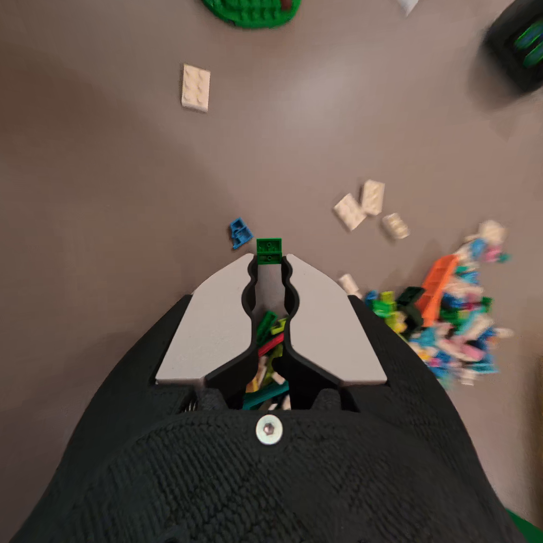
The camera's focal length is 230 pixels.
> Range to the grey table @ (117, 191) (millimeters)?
138 mm.
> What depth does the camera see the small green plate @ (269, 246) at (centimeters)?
14.2 cm.
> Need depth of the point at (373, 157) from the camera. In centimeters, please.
19.0 cm.
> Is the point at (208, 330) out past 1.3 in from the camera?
Yes.
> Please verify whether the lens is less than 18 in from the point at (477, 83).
Yes.
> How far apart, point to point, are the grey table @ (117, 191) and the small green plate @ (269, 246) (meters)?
0.097 m.
